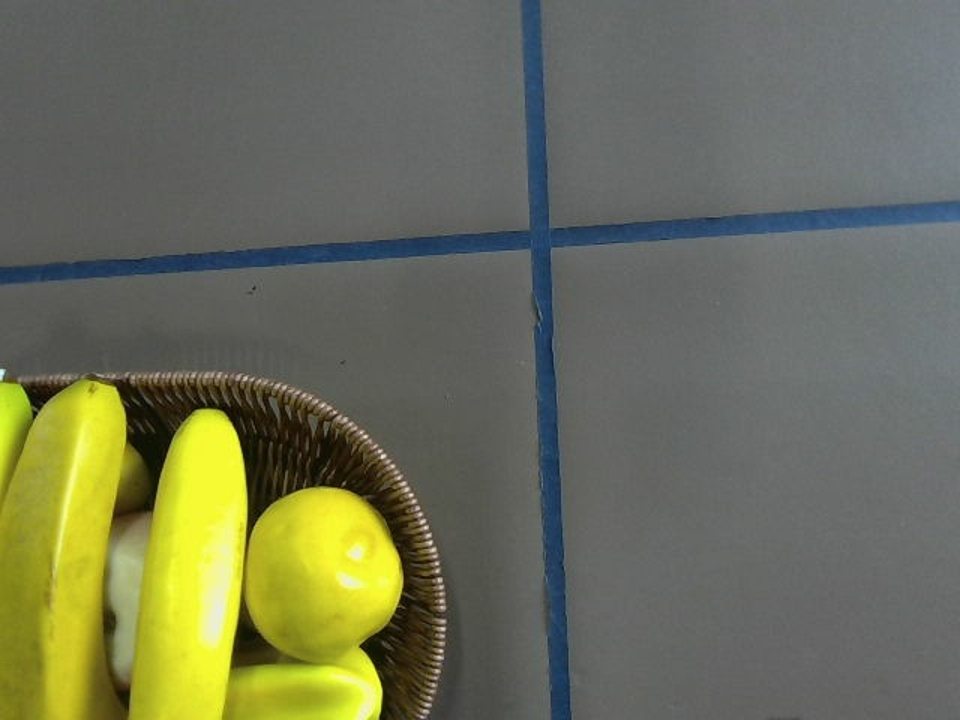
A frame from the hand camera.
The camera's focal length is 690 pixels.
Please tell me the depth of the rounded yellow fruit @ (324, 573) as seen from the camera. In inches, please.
The camera is 11.7in from the rounded yellow fruit @ (324, 573).
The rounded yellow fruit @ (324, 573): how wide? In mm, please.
Around 68mm across.
